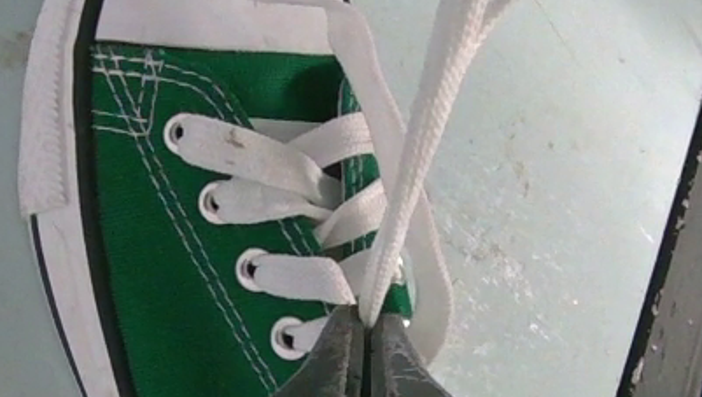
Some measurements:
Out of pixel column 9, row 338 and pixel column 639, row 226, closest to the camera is pixel column 9, row 338.
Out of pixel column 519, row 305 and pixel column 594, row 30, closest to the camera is pixel column 519, row 305.
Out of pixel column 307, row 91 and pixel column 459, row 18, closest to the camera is pixel column 459, row 18.
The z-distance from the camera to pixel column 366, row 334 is 5 in.
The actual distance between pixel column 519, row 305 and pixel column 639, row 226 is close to 4 in.
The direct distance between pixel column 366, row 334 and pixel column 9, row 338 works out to 4 in.
